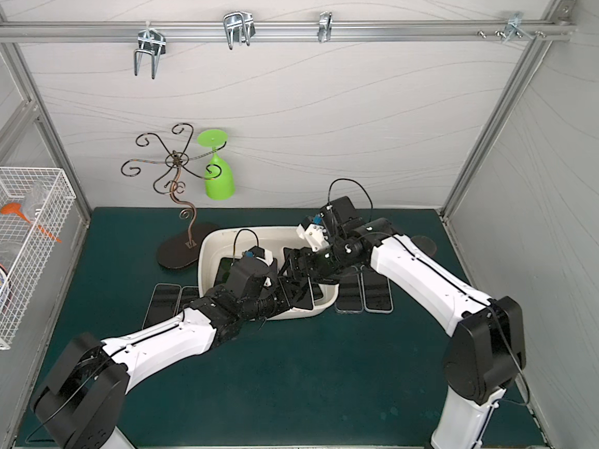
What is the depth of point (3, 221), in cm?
77.8
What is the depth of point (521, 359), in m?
0.517
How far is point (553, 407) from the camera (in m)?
0.855
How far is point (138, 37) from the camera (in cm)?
79.6
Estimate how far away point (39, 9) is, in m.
0.817
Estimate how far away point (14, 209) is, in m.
0.789
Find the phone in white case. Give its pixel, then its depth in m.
(351, 302), 1.013 m
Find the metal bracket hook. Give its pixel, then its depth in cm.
(514, 21), 78.1 cm
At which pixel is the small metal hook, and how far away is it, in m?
(323, 30), 0.797 m
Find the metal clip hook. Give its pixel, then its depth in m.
(239, 26), 0.783 m
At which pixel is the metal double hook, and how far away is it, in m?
(149, 40), 0.799 m
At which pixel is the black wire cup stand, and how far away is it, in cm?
(180, 158), 91.7 cm
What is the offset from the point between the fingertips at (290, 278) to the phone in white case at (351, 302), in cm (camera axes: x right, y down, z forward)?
17.8, 7.5, 14.0
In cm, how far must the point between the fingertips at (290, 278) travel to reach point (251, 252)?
13.2
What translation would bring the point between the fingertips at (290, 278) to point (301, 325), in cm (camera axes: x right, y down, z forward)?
4.0, 13.3, 11.3
